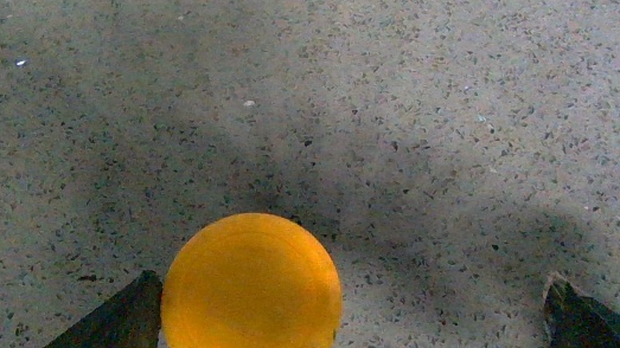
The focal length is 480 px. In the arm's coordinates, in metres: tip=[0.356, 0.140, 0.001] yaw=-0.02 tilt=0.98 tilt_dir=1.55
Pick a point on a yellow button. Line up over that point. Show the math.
Yellow button: at (251, 304)
Going straight down, the gripper lands at: (349, 290)
Error right in the image ≈ -0.020 m
Error up in the image ≈ -0.003 m
Image right, in the arm's axes = (cos(yaw), sin(yaw)) = (cos(-0.02), sin(-0.02)) = (1.000, -0.020)
Image up, in the arm's axes = (-sin(yaw), cos(yaw)) = (0.020, 1.000)
Move = error right × image right + error up × image up = -0.020 × (1.000, -0.020) + (-0.003) × (0.020, 1.000) = (-0.020, -0.003) m
Goal = tip + move = (0.356, 0.140) + (-0.020, -0.003) = (0.336, 0.137) m
Length of the move = √((-0.020)² + (-0.003)²) = 0.02022 m
Lined up before moving (within 0.02 m)? 0.02022 ≥ 0.02, so no
